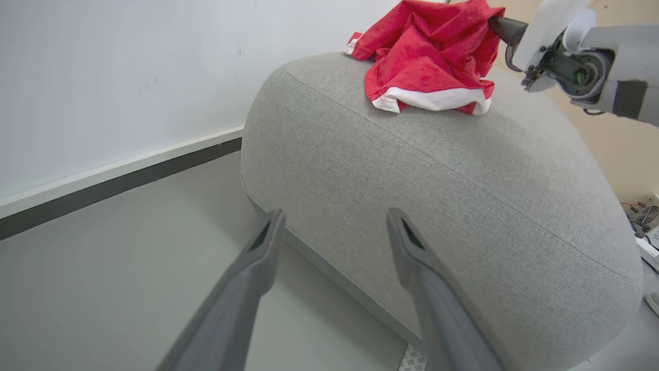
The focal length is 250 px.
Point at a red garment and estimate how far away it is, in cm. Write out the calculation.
Location: (431, 43)
Edge pixels: (347, 54), (494, 57)
Apparent size = √((494 − 347)² + (57 − 54)²) = 147 px
Physical size ≈ 20.0 cm
Depth = focal length × physical size ÷ apparent size = 250 × 20.0 ÷ 147 = 34.0 cm
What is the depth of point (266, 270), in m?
0.082
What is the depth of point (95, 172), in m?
0.434
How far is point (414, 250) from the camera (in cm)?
8.2
